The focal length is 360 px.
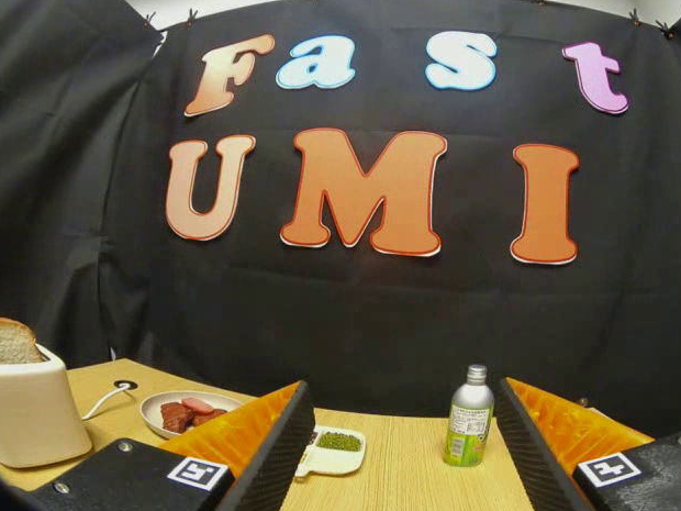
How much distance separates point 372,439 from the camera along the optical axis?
55.2 cm

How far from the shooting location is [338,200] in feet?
2.753

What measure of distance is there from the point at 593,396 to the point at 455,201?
2.089 feet

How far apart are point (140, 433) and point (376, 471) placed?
0.390 m

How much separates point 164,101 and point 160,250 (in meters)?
0.635

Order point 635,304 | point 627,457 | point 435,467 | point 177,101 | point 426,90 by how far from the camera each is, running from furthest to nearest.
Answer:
point 177,101 → point 426,90 → point 635,304 → point 435,467 → point 627,457

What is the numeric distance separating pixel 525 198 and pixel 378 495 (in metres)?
0.726

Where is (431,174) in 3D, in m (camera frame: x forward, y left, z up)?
(0.780, -0.202, 0.212)

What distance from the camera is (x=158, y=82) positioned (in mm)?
1150

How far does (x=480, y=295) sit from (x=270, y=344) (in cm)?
52.3

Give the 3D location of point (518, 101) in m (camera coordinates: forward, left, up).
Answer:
(0.749, -0.435, 0.448)

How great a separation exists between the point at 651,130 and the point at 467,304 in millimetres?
757

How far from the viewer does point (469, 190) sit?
0.758 m

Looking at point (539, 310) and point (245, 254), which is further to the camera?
point (245, 254)

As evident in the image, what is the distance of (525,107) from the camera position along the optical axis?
744 mm

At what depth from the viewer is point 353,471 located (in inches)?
17.20

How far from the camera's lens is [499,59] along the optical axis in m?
0.775

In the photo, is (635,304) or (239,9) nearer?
(635,304)

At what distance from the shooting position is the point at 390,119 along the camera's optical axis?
0.836 meters

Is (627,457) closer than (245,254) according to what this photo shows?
Yes

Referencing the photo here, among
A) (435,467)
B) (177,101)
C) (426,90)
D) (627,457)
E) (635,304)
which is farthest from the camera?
(177,101)

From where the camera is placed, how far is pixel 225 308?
0.925m

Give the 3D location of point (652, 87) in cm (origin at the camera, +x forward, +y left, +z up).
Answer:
(64.1, -88.8, 57.2)
